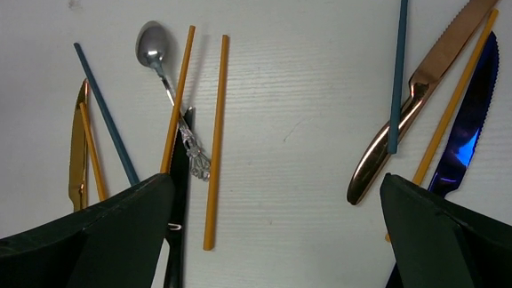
Which way would a fan aimed from the silver spoon located at (x=151, y=47) at the blue knife located at (x=453, y=163) push the air, left or right as seen by the camera?
(A) right (B) left
A

If the aim is to nudge the copper knife located at (x=453, y=40) so it ends up nearer the silver spoon located at (x=151, y=47), should the gripper contact the copper knife located at (x=453, y=40) on its left or right side from the camera's perspective?
(A) right (B) left
A

Which gripper side, left or right, should face the copper knife located at (x=453, y=40) for a sideways push, as the camera sees it?
(A) right (B) left
A

After applying np.flipud to the image, which would appear higher, the silver spoon located at (x=151, y=47) or the blue knife located at (x=453, y=163)?
(A) the blue knife (B) the silver spoon
A

Should someone behind the camera, looking the same way, grab the blue knife located at (x=453, y=163) with their right or left hand to avoid reaching across their body?
(A) left (B) right
B

